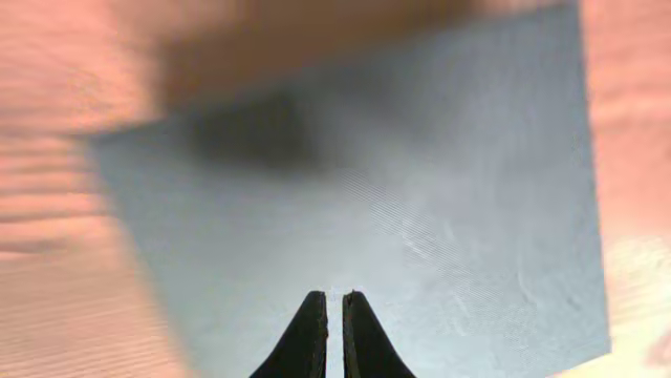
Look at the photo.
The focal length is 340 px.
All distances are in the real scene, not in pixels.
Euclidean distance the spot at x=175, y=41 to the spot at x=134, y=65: 2.6 cm
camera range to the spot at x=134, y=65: 18.7 cm
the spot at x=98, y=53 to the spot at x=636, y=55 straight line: 33.3 cm
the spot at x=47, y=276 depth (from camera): 20.7 cm
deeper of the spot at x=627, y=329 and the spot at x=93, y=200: the spot at x=627, y=329
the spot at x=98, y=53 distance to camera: 18.3 cm
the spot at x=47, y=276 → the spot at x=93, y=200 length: 5.8 cm
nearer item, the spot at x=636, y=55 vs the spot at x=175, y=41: the spot at x=175, y=41
